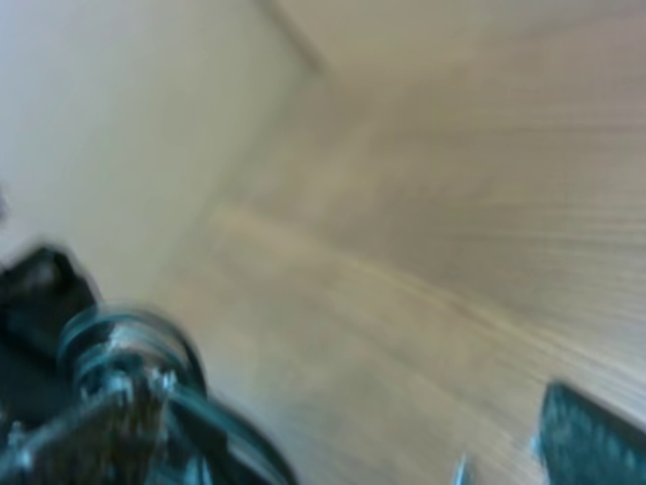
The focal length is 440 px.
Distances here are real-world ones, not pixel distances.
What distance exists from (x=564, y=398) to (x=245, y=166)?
3.189 feet

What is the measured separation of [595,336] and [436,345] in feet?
0.437

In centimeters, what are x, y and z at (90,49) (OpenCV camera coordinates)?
(-41.6, -34.7, 80.9)

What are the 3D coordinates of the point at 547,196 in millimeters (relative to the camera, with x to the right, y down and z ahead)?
(214, -44, 401)

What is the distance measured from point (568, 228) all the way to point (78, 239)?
0.837 meters

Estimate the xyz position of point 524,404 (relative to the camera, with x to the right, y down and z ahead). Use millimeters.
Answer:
(149, 121, 313)

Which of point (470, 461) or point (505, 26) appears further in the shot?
point (505, 26)

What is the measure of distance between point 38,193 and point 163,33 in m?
0.378

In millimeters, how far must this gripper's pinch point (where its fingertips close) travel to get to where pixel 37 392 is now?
153

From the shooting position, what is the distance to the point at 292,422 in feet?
1.529

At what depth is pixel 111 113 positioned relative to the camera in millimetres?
848

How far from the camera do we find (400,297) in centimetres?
45.9

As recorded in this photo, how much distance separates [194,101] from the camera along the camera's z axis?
3.035 ft

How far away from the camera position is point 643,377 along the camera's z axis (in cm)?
27.0

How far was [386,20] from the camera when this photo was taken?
0.732 m

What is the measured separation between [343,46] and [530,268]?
67.4 centimetres

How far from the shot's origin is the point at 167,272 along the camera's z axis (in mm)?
956

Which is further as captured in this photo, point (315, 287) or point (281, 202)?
point (281, 202)

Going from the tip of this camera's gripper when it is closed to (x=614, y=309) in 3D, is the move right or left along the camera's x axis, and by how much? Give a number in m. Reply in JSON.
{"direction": "right", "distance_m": 0.208}

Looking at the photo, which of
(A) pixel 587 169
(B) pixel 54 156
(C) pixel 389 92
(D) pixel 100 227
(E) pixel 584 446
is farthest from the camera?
(D) pixel 100 227

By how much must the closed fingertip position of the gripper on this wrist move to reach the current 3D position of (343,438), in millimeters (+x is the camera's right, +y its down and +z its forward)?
(13, 149, 314)

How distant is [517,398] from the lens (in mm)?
319

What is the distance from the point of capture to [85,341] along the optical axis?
19.3 centimetres

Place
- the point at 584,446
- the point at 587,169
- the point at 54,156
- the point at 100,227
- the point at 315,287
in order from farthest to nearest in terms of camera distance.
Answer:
the point at 100,227, the point at 54,156, the point at 315,287, the point at 587,169, the point at 584,446

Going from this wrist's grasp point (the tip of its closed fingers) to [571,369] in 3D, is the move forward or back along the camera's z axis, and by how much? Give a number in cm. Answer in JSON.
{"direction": "forward", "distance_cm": 20.9}

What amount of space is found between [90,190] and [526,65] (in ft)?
2.550

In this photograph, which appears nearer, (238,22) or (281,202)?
(281,202)
